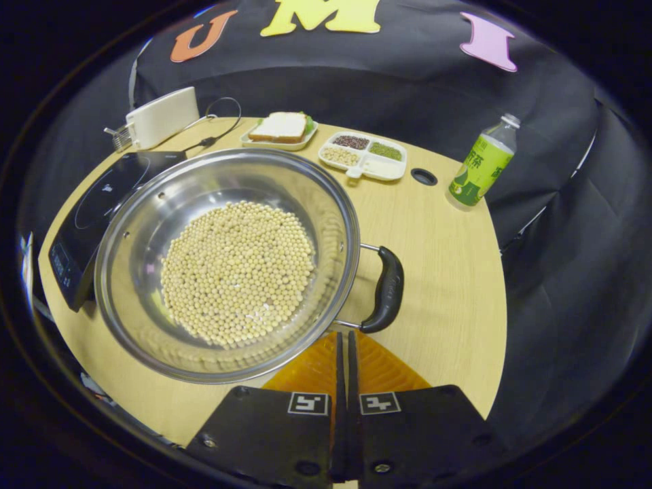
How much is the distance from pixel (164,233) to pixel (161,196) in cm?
5.3

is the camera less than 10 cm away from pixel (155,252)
No.

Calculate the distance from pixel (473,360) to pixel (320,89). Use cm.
75.0

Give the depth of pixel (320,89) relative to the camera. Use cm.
48.2

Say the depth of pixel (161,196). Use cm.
21.5

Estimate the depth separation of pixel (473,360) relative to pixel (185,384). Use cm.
2.4

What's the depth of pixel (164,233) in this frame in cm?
22.2

